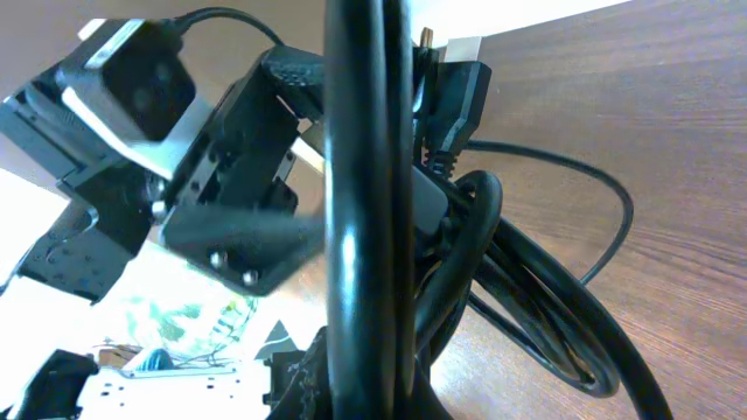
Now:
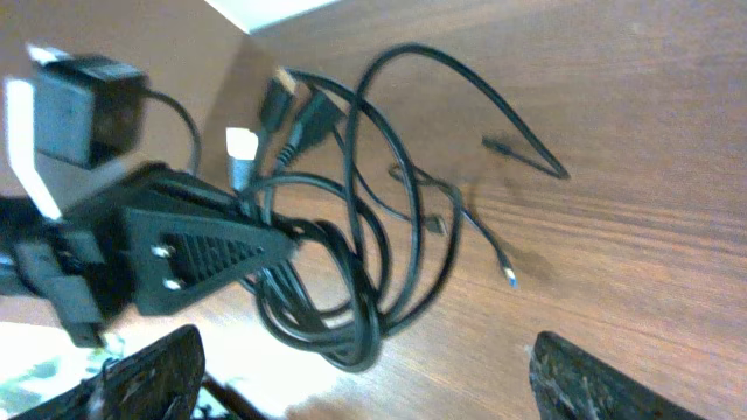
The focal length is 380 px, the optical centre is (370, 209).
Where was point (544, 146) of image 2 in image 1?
out of view
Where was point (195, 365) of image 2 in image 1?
on the gripper
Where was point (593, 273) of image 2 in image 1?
out of view
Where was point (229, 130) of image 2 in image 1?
hidden
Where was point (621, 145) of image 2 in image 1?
out of view
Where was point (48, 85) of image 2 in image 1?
moved
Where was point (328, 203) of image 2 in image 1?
hidden
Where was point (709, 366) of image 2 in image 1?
out of view
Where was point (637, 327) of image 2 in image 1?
out of view
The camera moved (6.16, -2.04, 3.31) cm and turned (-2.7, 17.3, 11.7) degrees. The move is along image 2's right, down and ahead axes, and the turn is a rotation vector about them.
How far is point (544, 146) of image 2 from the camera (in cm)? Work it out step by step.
Same point in image 1: out of view, so can't triangulate
Estimated depth: about 39.4 cm
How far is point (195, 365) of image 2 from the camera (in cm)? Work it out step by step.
Same point in image 1: it moves with the camera, so can't triangulate
Estimated depth: about 9.2 cm
